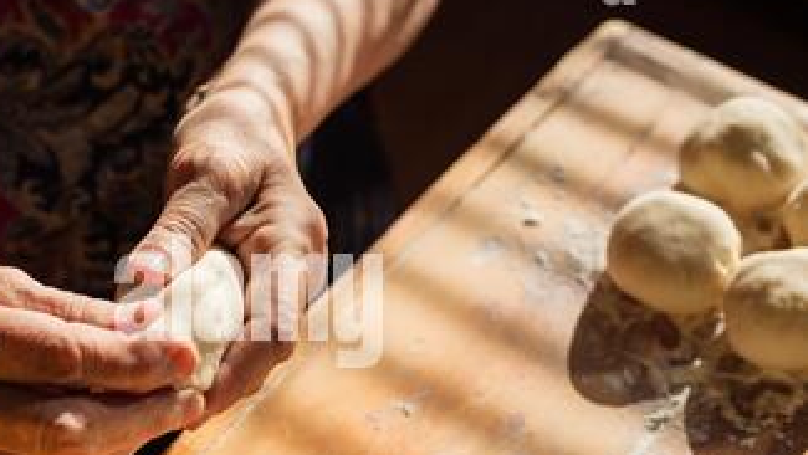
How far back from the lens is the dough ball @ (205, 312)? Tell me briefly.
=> Depth: 84.0 cm.
